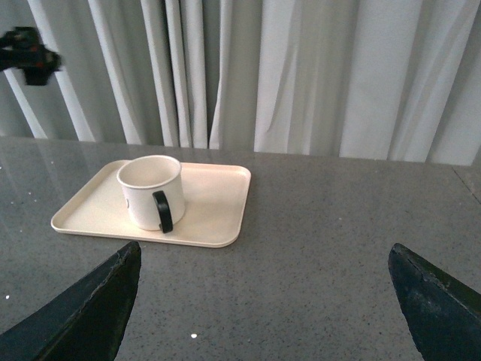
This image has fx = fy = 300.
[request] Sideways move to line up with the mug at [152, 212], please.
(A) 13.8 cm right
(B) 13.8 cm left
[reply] (B)
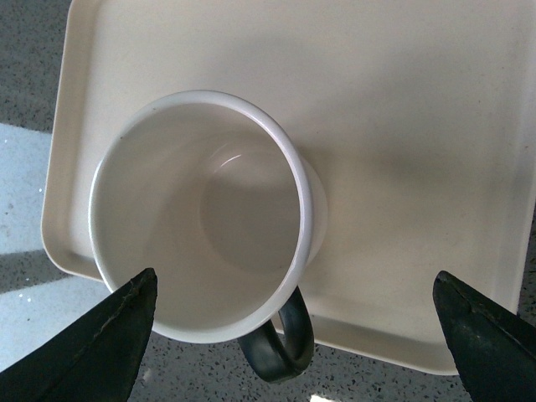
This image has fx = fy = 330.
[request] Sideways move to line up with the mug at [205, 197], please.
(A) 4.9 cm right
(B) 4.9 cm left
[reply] (B)
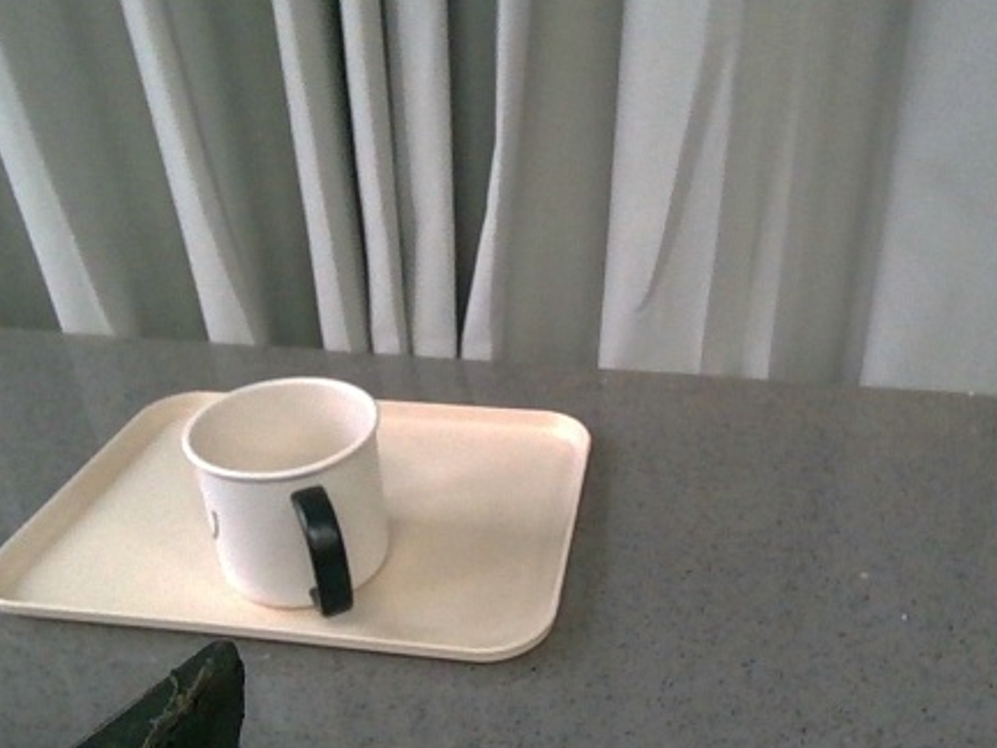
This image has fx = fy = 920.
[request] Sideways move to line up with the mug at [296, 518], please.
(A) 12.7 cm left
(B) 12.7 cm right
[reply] (A)
